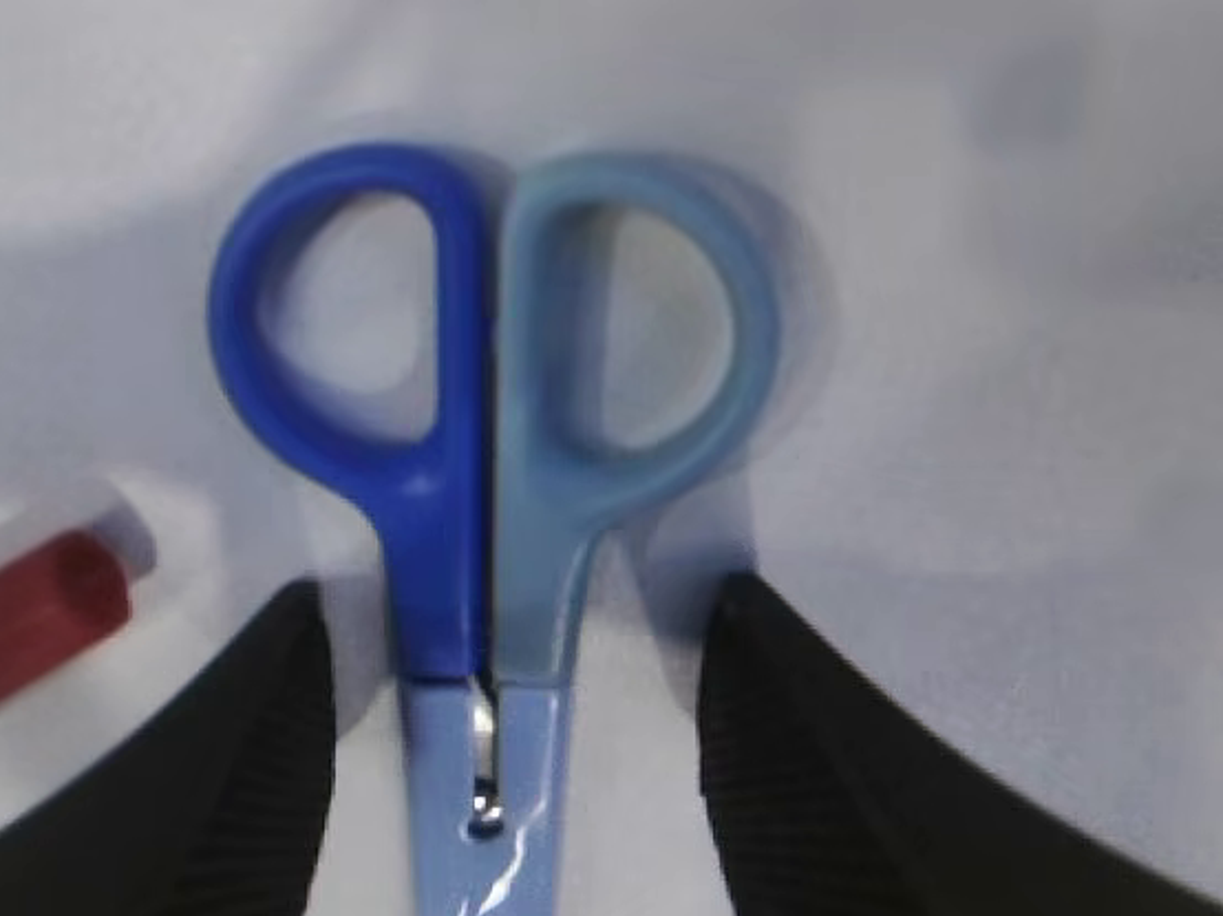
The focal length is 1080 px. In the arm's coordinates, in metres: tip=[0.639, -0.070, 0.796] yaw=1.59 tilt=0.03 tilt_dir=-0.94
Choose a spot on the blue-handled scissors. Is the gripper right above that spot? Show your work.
Blue-handled scissors: at (491, 427)
Spot straight below the gripper: (510, 610)
Gap right in the image ≈ -0.002 m
Gap up in the image ≈ 0.026 m
Image right, in the arm's axes = (cos(yaw), sin(yaw)) = (cos(1.59), sin(1.59)) = (-0.019, 1.000)
Image up, in the arm's axes = (-sin(yaw), cos(yaw)) = (-1.000, -0.019)
Move = gap right * image right + gap up * image up = -0.002 * (-0.019, 1.000) + 0.026 * (-1.000, -0.019) = (-0.026, -0.002) m
Goal = tip + move = (0.639, -0.070) + (-0.026, -0.002) = (0.613, -0.072) m
Length of the move = sqrt((-0.026)^2 + (-0.002)^2) = 0.026 m
Lined up (within 0.02 m)? 0.026 >= 0.02, so no
